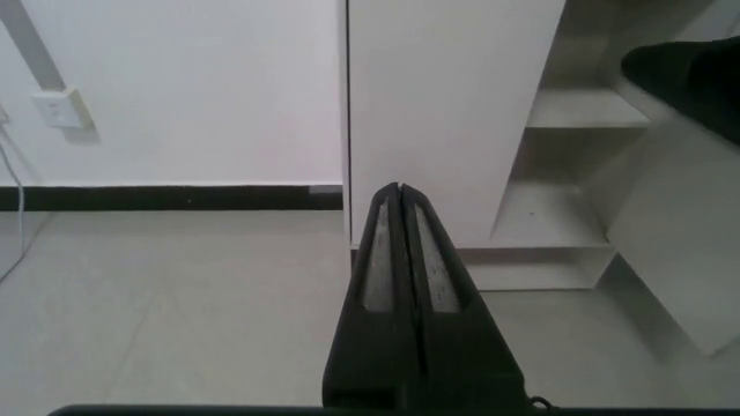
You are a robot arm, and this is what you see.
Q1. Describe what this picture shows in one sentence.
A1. A black gripper points toward a white cabinet with an open door and shelves, standing on a pale floor against a white wall.

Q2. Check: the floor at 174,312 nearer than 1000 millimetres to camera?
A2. Yes.

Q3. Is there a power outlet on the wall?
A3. Yes, there is a white one on the left.

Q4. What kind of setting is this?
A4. It is an indoor room with a pale floor and white walls.

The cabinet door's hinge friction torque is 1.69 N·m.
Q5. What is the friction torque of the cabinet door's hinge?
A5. 1.69 N·m

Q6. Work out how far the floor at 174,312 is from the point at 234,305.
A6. 121 millimetres.

